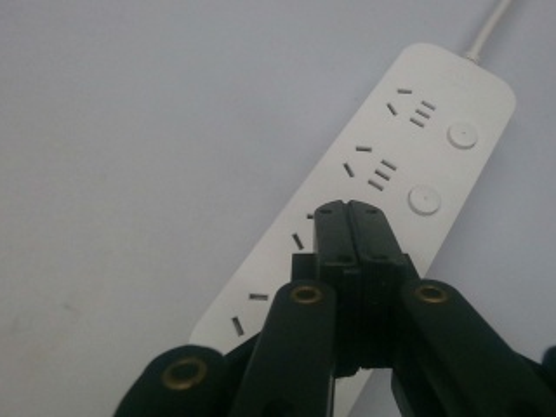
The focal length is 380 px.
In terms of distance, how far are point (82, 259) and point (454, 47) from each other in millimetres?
254

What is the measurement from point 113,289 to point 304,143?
0.12 m

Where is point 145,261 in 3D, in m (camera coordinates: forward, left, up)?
(0.191, 0.065, -0.026)

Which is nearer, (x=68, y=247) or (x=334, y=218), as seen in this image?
(x=334, y=218)

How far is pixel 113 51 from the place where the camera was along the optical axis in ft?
0.79

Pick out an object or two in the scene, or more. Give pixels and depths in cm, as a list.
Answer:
- power strip (424, 148): 17.7 cm

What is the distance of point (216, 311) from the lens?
0.15m

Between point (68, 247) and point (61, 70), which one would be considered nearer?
point (68, 247)

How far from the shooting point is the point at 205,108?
8.79 inches

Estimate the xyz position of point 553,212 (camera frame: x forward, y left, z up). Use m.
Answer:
(0.197, -0.152, -0.002)

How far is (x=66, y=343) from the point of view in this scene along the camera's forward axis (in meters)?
0.18

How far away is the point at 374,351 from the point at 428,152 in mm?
129

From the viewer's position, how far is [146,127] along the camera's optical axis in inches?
8.62

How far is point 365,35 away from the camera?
0.801 feet

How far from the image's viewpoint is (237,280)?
156 mm

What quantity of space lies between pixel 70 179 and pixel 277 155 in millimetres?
110

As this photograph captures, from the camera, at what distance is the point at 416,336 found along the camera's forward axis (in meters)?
0.06

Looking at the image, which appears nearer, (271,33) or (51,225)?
(51,225)
